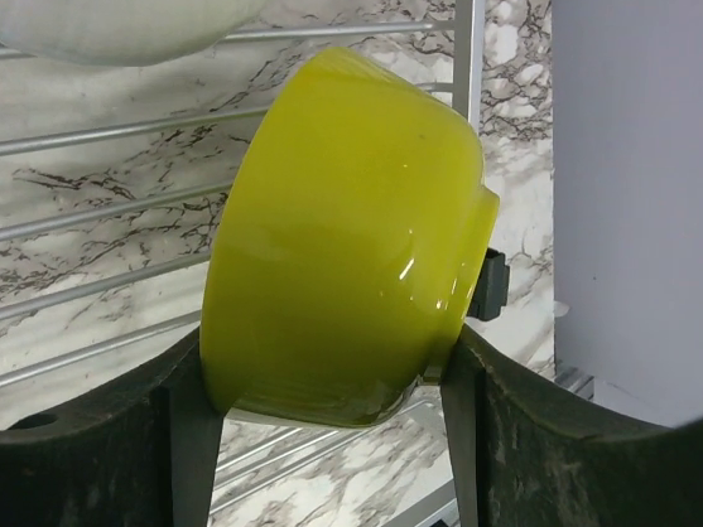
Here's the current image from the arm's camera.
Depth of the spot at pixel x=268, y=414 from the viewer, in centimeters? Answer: 11.9 cm
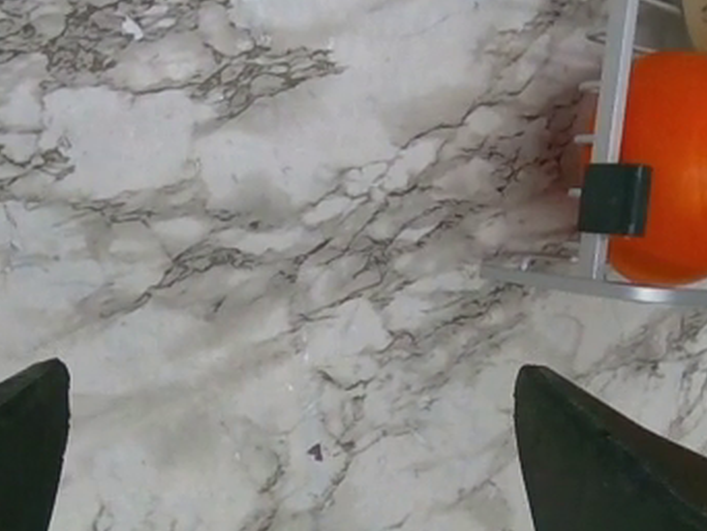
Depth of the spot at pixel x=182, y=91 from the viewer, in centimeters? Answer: 31.4 cm
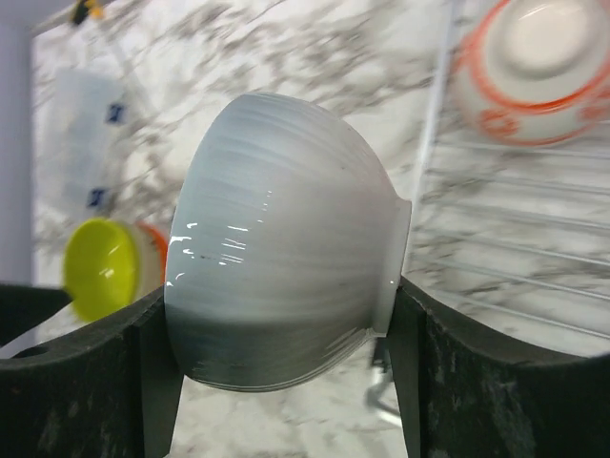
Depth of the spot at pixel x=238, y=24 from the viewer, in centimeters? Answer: 44.1 cm
